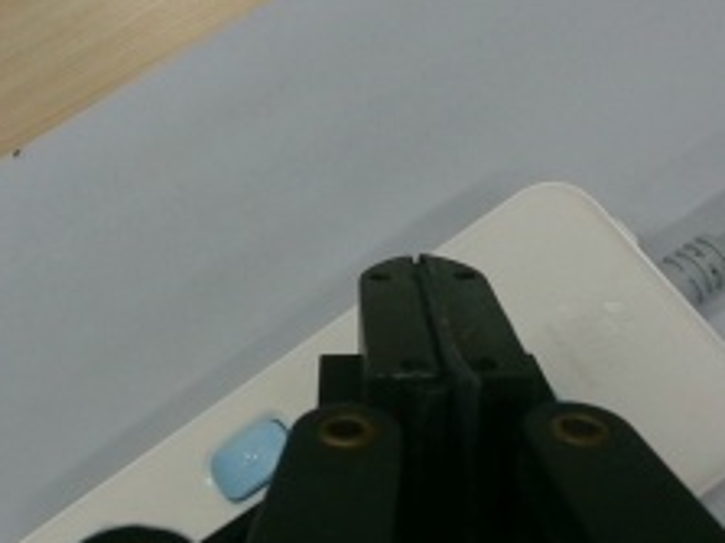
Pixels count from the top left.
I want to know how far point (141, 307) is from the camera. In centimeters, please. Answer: It's 20.1 centimeters away.
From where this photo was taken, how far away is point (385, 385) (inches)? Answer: Point (385, 385) sits about 3.1 inches away.
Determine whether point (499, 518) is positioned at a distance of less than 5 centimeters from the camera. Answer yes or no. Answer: No
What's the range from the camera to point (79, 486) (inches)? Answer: That's 7.4 inches.
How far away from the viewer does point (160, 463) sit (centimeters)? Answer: It's roughly 15.4 centimeters from the lens.
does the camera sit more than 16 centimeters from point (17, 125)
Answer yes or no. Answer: Yes
